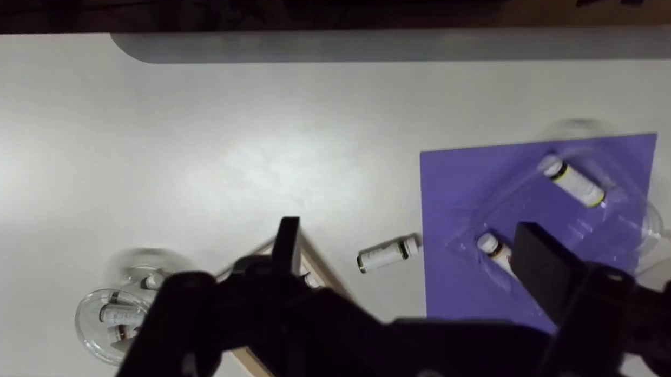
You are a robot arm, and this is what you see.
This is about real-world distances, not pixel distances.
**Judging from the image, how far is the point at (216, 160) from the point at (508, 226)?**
37.5 centimeters

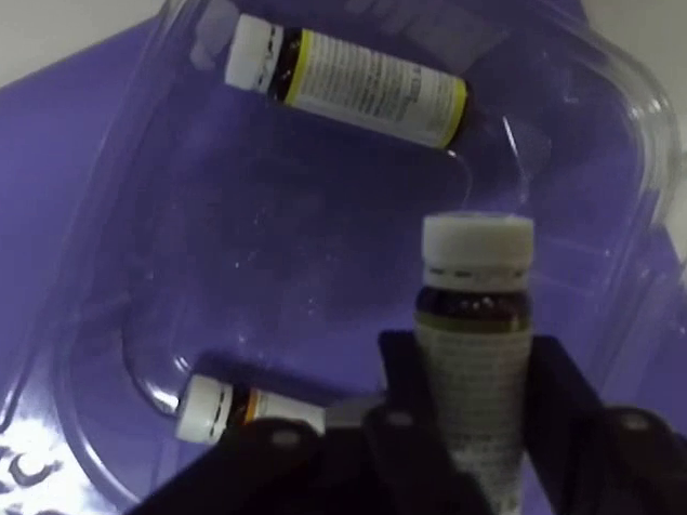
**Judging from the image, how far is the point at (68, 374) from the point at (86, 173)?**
6.9 centimeters

